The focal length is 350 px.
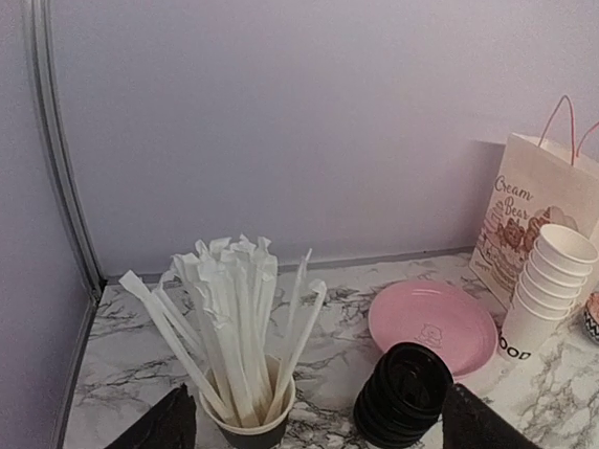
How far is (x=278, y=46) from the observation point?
0.46 metres

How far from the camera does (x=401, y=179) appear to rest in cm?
60.0

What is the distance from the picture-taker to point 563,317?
14.11 inches

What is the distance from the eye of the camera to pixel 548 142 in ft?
1.69

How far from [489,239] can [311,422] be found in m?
0.43

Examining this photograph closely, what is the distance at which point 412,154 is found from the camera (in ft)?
1.89

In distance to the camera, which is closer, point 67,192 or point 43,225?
point 43,225

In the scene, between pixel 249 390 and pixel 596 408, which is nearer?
pixel 249 390

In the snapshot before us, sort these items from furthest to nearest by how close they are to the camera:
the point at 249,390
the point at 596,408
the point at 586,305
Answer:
the point at 586,305
the point at 596,408
the point at 249,390

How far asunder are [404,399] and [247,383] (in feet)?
0.51

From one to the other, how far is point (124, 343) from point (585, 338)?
751mm

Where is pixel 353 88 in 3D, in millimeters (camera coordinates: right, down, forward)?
(80, -206, 504)

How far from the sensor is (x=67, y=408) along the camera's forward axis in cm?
36.2

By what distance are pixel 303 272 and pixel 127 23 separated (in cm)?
41.4

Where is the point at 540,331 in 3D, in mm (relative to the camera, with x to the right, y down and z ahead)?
(323, 144, 384)

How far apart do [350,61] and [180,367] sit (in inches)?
19.44

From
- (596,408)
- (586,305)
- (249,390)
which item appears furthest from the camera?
(586,305)

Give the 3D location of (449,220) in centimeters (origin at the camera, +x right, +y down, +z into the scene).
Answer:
(30.1, -0.8, 66.6)

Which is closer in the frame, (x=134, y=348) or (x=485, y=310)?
(x=134, y=348)

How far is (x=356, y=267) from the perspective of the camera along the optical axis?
62.8 cm

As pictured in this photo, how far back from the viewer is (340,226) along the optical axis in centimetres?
62.8

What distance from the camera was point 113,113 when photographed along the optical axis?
1.500ft

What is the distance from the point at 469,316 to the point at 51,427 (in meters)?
0.64
